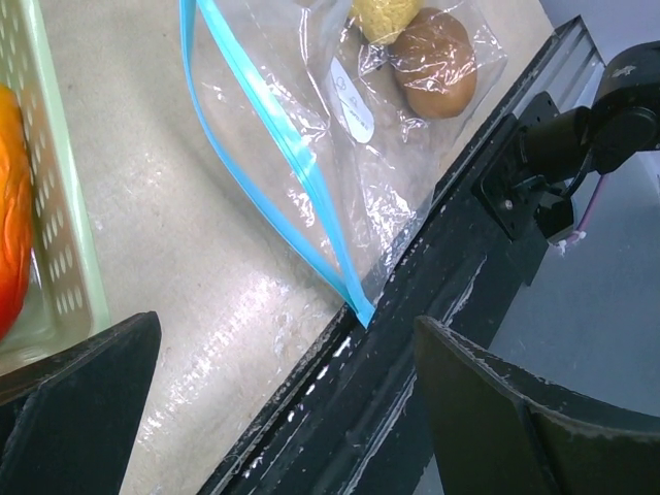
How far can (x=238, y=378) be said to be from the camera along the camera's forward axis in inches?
10.08

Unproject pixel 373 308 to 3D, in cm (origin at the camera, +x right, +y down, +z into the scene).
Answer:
(3.0, 4.3, 31.6)

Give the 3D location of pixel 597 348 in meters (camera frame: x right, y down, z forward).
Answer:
(0.288, 0.109, 0.492)

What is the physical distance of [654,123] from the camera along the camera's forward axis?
1.139ft

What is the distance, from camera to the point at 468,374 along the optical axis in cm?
9.7

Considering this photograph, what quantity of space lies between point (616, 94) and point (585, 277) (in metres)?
0.219

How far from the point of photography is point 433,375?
0.123 meters

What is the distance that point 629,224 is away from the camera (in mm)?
594

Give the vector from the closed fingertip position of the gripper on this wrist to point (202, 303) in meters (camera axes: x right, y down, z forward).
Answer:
(-0.058, 0.007, 0.103)

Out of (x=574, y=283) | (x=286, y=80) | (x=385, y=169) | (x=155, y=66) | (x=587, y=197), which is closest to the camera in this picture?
(x=155, y=66)

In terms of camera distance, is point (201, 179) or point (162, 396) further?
point (201, 179)

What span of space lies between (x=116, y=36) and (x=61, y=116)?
0.419ft

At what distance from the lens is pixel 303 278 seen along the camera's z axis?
295 mm

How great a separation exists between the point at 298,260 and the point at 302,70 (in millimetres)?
130

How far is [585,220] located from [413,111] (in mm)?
258

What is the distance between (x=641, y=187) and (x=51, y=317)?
28.67 inches

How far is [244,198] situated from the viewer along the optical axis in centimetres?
27.8

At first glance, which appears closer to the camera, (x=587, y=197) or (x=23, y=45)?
(x=23, y=45)

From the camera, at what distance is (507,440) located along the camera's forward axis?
0.258ft

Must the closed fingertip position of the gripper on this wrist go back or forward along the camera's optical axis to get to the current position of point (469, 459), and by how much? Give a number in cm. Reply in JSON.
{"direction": "back", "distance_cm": 5.1}

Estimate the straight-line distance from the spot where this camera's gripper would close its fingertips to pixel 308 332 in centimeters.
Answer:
14.5

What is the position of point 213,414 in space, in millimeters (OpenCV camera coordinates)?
(-65, 93, 244)

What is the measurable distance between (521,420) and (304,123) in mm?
263

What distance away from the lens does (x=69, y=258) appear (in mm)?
154

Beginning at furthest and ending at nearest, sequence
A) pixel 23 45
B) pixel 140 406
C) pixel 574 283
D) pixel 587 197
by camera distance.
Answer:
pixel 587 197 > pixel 574 283 > pixel 23 45 > pixel 140 406

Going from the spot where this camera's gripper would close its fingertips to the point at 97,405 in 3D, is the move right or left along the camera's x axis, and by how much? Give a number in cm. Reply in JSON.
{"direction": "left", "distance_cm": 3.9}
